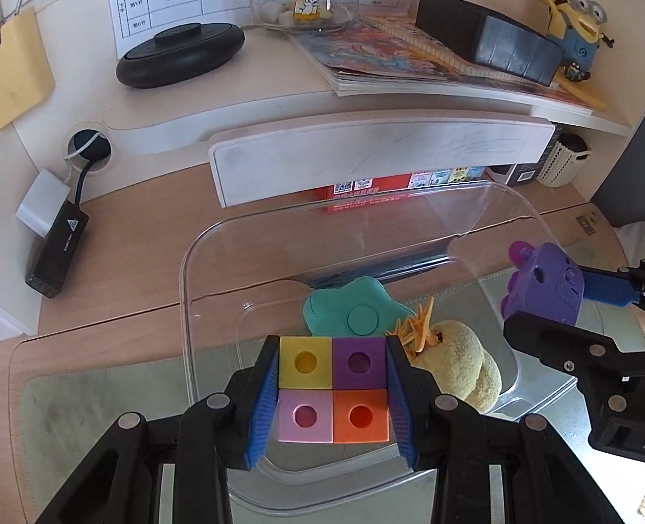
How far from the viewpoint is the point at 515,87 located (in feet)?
0.511

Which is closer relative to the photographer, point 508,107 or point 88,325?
point 508,107

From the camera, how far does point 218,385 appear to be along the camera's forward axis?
0.202 meters

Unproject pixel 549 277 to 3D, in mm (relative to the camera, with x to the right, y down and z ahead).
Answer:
(113, 7, 122)

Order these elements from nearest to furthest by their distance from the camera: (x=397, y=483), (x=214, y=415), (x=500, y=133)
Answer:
1. (x=214, y=415)
2. (x=397, y=483)
3. (x=500, y=133)

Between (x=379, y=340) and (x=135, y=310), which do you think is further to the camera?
(x=135, y=310)

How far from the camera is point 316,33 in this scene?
0.184m

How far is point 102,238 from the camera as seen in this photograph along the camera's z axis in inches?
10.82

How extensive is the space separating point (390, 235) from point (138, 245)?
252 millimetres

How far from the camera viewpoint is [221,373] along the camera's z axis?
20.7 centimetres

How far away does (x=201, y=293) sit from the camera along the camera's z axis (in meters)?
0.244

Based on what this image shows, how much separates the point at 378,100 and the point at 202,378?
0.216 m

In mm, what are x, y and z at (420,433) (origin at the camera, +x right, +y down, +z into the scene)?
(26, 45, 69)

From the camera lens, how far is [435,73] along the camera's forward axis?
145 mm

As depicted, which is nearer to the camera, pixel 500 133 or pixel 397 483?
pixel 397 483

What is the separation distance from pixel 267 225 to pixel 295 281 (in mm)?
69

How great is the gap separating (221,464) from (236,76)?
0.595ft

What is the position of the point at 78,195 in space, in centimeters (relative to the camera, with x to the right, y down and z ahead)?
(-28.7, -7.8, 26.7)

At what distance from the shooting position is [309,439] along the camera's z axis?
9.5cm

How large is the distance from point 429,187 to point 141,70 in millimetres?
291

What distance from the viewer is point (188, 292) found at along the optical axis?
138 millimetres

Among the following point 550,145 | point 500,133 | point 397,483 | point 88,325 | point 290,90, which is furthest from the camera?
point 550,145

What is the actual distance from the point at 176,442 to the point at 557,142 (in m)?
0.462
